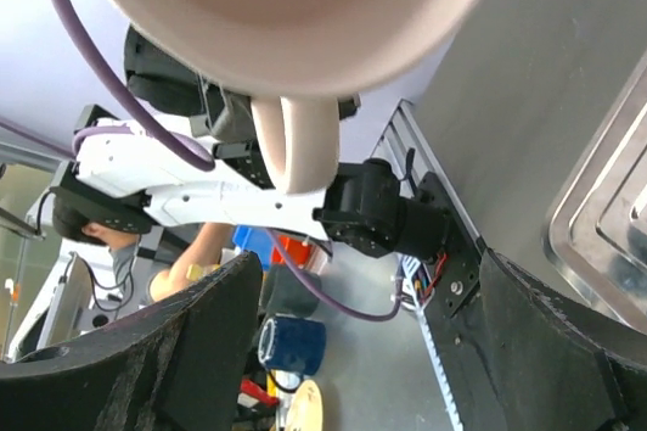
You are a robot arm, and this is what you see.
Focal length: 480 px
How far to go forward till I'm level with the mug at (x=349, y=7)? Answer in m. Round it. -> 0.03
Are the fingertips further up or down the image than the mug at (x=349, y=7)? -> Down.
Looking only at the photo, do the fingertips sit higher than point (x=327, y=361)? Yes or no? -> Yes.
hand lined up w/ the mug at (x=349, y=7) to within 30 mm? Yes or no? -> No.
